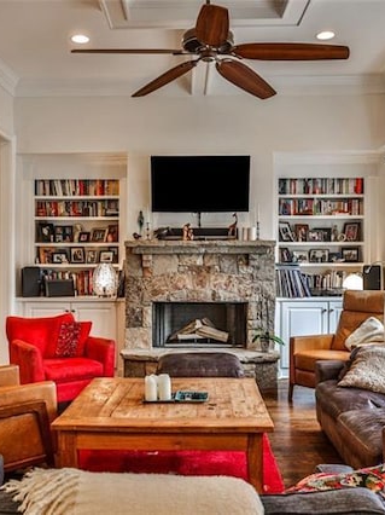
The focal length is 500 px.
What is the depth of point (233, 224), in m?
5.625
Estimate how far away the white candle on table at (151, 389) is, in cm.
302.5
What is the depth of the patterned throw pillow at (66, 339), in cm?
455.9
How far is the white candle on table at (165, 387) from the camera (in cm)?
304.9
